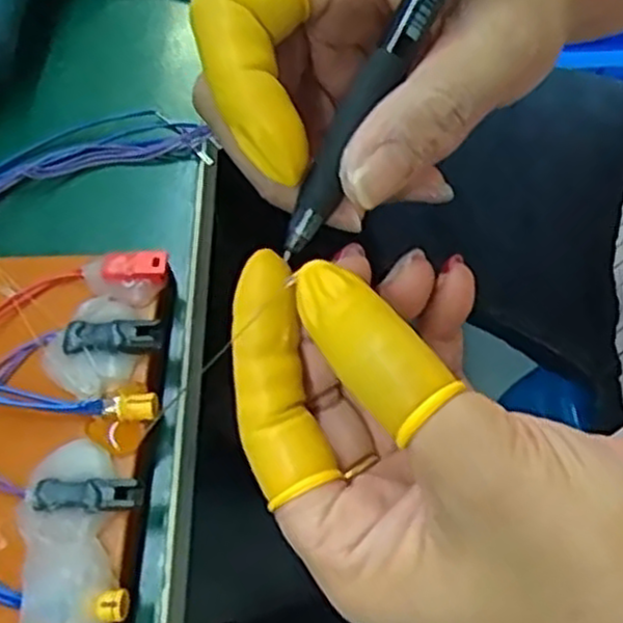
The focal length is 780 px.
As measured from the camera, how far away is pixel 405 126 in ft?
0.631

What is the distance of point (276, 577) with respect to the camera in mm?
457

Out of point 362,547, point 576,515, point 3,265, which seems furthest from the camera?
point 3,265

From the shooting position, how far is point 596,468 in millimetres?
172

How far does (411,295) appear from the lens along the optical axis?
21.8 cm

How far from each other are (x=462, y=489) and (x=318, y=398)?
67mm

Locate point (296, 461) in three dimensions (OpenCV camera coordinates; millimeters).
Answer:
(-3, 38, 206)

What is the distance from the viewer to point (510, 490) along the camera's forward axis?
0.542 ft

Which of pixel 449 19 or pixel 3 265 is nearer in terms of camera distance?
pixel 449 19

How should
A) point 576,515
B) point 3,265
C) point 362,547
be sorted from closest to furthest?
point 576,515, point 362,547, point 3,265

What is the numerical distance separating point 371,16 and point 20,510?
0.533 ft

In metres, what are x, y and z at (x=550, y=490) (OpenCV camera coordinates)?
(0.051, 0.038, 0.166)

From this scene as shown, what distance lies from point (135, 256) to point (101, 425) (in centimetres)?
4.9

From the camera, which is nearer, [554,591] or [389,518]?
[554,591]

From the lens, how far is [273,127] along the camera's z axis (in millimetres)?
193

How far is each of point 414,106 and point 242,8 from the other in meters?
0.049

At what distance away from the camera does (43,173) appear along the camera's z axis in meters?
0.277

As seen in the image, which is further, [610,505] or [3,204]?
[3,204]

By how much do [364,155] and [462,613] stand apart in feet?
0.356

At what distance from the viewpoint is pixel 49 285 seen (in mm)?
248

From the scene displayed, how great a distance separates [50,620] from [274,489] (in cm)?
6.0

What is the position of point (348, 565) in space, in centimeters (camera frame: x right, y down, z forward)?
(0.9, 5.9, 19.2)

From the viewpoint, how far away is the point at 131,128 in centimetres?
28.4
